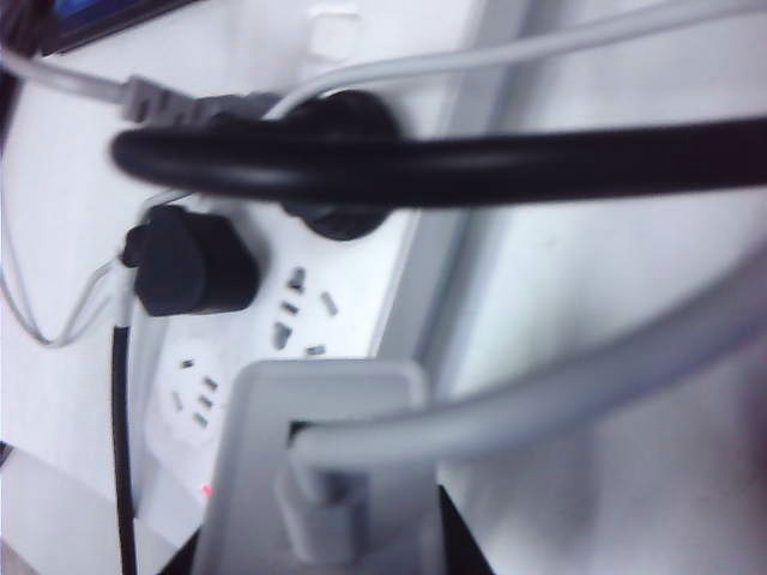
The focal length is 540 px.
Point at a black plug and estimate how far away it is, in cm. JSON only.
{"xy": [193, 260], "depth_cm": 15.5}
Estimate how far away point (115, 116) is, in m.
0.280
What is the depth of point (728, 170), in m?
0.061
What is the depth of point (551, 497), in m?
0.135
